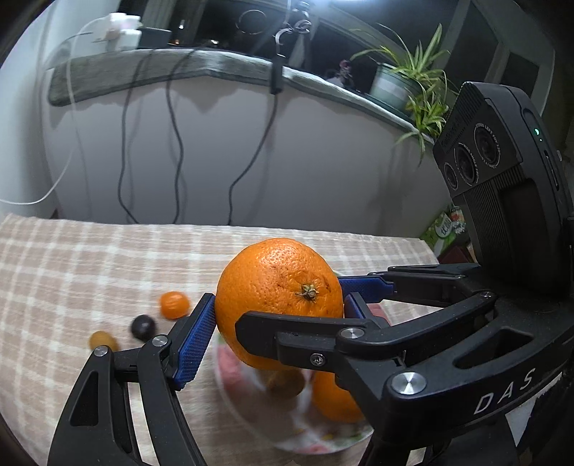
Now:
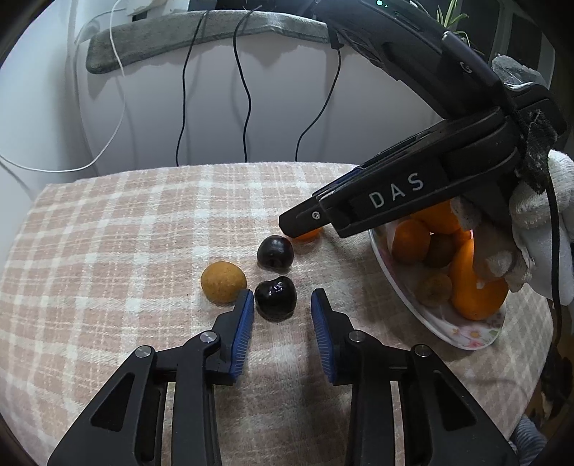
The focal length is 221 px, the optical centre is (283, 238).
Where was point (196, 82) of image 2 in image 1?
[137, 125]
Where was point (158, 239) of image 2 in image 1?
[72, 297]
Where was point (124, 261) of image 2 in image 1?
[50, 310]
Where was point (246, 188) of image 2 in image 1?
[143, 257]
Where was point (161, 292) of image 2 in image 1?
[70, 340]
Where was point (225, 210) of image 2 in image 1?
[120, 280]
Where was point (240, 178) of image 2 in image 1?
[142, 245]
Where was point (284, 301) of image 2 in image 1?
hidden
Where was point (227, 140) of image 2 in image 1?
[166, 182]
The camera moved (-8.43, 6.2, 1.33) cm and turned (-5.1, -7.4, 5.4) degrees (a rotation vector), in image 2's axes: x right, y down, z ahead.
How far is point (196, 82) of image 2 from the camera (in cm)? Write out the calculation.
Same point in image 1: (137, 125)
Lens distortion: too large to triangulate
Depth by eye ≈ 27.8 cm
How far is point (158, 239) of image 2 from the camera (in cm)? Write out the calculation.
Same point in image 1: (72, 297)
Lens distortion: too large to triangulate
Depth by eye ≈ 15.2 cm
